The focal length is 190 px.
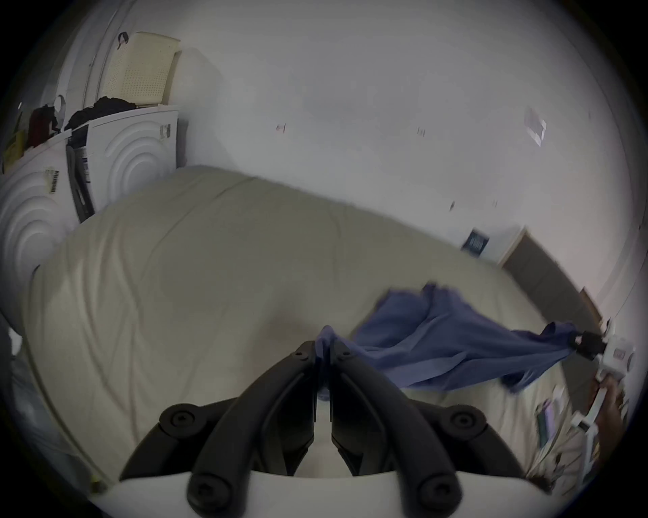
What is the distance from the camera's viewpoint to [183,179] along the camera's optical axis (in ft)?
1.820

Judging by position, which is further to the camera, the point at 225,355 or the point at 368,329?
the point at 368,329

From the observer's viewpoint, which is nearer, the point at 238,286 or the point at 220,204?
the point at 238,286

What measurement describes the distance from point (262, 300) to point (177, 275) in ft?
0.558

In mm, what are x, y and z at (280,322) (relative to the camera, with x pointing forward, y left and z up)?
(272, 66, -93)

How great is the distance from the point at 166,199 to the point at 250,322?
50.1cm

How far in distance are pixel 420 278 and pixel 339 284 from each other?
0.215 metres

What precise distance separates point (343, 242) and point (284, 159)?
702 mm

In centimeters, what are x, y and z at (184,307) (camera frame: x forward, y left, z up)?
(24.2, 21.8, -7.5)

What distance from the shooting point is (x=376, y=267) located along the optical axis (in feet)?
1.368

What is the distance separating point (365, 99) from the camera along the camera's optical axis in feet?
2.172

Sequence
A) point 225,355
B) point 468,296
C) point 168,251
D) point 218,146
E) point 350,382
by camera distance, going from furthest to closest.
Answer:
point 218,146 → point 468,296 → point 168,251 → point 225,355 → point 350,382

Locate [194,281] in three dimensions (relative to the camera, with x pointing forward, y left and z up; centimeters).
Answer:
(28.2, 22.4, -3.7)

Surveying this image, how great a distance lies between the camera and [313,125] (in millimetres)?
778

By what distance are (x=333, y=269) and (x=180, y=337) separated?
0.971 feet

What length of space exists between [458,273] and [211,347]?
62.2cm

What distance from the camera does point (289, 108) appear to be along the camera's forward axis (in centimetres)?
73.3

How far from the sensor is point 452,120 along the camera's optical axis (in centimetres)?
62.5

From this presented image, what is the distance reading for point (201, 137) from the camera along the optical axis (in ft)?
2.779

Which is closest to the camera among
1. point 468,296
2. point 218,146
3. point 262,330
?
point 262,330

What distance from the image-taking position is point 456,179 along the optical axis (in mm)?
809

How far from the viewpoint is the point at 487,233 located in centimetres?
94.6

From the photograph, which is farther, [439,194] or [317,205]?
[439,194]
